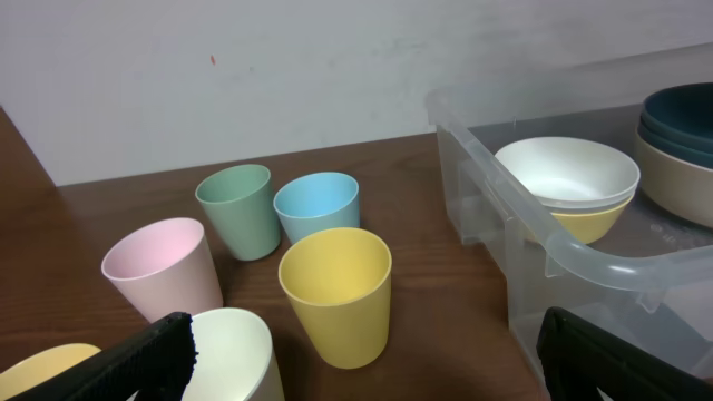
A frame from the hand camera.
Horizontally, the dark blue bowl at [676, 113] is offset from the gripper to the right.
The yellow cup at [335, 266] has a depth from the camera of 284 millimetres.
The distance from the camera to the beige bowl at [676, 182] is 305 millimetres.
The side offset from the fingertips to the beige bowl at [676, 182] works out to 271 millimetres right.
The dark blue bowl at [676, 113] lies ahead of the gripper tips, along the gripper axis, by 300 millimetres.
Measured left/right from the fingertips, the yellow cup at [335, 266] sits 18 millimetres left.
